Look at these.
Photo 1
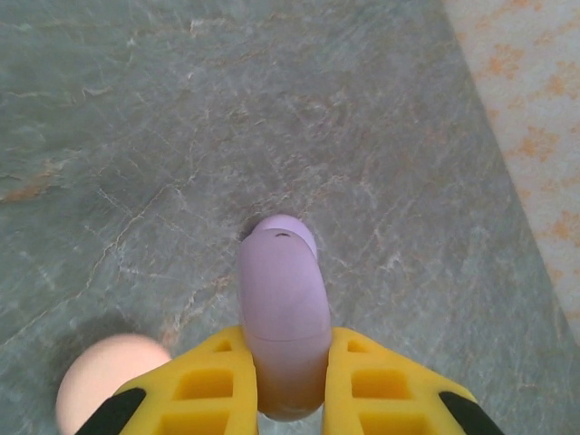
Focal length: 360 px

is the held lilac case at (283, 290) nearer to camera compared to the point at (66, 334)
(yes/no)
Yes

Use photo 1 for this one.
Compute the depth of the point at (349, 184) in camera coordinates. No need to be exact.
I'd estimate 12 inches.

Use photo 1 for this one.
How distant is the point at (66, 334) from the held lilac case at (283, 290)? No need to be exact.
The distance is about 5 inches.

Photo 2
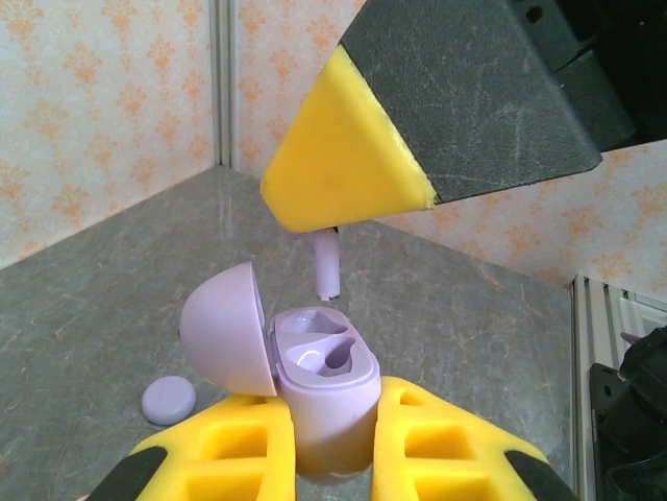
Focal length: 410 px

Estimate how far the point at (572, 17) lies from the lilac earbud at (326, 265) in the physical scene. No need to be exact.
About 3 inches, straight-line.

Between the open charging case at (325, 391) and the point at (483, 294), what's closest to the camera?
I'd say the open charging case at (325, 391).

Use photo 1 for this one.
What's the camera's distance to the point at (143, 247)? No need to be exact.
Around 8 inches.

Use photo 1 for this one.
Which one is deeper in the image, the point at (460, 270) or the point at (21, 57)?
I think the point at (460, 270).

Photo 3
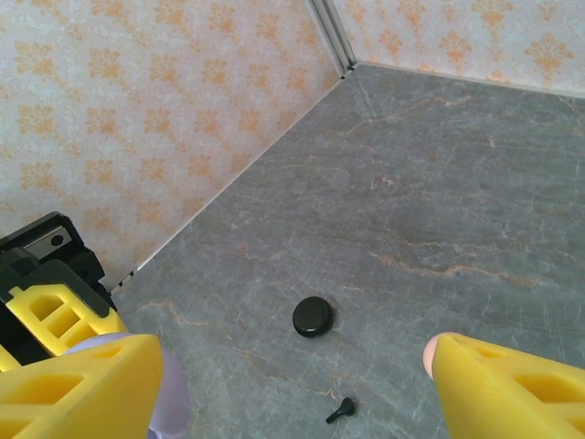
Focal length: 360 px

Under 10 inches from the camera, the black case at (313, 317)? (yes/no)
No

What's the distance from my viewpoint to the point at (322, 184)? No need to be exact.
Estimated at 23 inches.

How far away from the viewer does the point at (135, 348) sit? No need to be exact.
The point at (135, 348) sits about 3 inches away.

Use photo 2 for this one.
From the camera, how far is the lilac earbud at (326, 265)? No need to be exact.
Close to 4 inches.

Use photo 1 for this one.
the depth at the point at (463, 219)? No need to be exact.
Close to 16 inches.

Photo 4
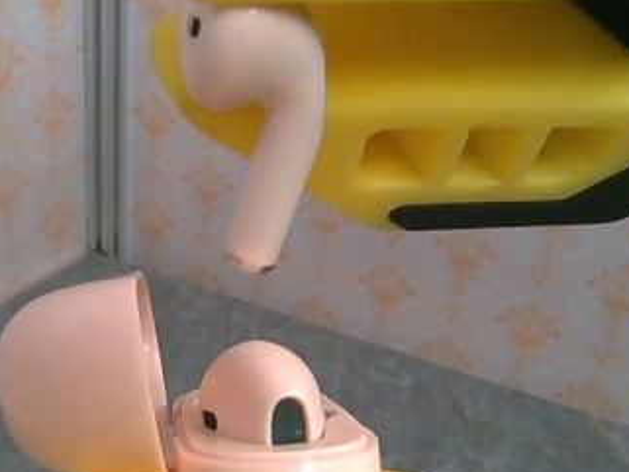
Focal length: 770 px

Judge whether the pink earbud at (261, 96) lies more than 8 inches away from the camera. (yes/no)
No

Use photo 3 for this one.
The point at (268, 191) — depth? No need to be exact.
Estimated at 25 inches.

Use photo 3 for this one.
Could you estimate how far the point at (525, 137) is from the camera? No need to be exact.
That's 17 inches.

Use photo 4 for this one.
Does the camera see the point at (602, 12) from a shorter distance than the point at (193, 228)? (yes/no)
Yes

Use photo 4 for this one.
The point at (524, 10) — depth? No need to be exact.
4 inches or so.

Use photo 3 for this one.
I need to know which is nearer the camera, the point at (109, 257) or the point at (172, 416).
The point at (172, 416) is nearer.

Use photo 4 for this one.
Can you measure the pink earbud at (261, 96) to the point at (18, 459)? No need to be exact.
The distance is about 21 inches.

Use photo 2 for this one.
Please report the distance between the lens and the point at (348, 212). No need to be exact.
Estimated at 3 inches.

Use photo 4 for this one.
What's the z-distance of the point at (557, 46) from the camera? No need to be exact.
Depth: 4 inches.

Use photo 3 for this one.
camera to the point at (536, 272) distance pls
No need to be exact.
Roughly 13 inches.

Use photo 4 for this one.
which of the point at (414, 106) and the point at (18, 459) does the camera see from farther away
The point at (18, 459) is deeper.

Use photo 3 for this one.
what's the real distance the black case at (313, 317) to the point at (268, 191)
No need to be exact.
It comes to 11 inches.

